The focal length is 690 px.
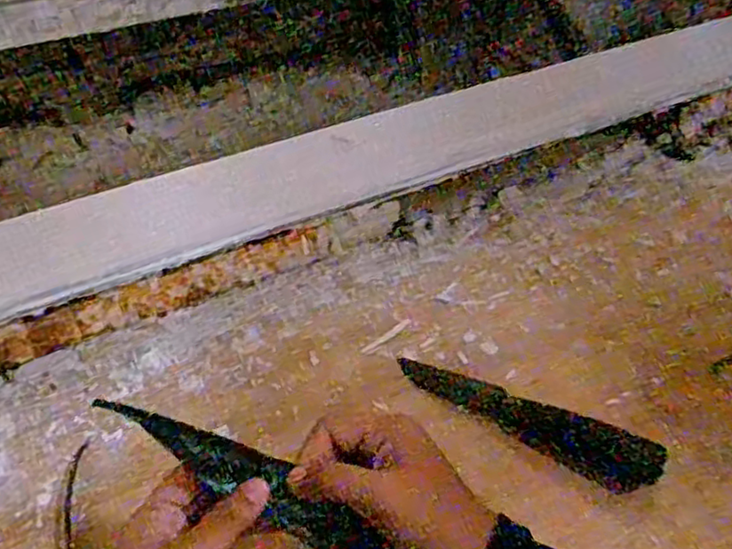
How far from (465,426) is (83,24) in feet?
3.699

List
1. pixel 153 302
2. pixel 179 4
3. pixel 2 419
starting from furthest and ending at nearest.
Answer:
pixel 179 4 → pixel 153 302 → pixel 2 419

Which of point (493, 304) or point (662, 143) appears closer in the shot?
point (493, 304)

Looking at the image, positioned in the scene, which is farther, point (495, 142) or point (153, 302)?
point (495, 142)

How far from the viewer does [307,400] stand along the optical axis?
52.0 cm

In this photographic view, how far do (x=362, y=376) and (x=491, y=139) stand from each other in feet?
1.134

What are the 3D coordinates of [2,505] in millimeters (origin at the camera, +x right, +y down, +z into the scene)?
(-244, 155, 462)

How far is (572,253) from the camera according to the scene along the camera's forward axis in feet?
2.104

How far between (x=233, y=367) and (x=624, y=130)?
0.489 metres

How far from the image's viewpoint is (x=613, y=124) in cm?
73.9

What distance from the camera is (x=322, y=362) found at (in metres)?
0.549

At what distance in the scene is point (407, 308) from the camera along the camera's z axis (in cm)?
58.9

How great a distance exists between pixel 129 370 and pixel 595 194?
0.477 meters

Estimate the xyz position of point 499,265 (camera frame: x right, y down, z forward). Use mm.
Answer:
(122, -9, 628)

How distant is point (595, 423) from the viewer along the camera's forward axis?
48.7 cm

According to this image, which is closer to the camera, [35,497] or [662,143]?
[35,497]

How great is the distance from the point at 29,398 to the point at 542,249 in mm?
454

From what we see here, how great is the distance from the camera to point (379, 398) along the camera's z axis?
0.517 meters

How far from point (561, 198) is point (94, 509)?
0.504 meters

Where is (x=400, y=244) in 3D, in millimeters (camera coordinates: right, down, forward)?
(32, -28, 643)

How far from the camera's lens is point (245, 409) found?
20.17 inches

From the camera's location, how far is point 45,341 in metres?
0.547

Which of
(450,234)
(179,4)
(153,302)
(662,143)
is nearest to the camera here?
(153,302)
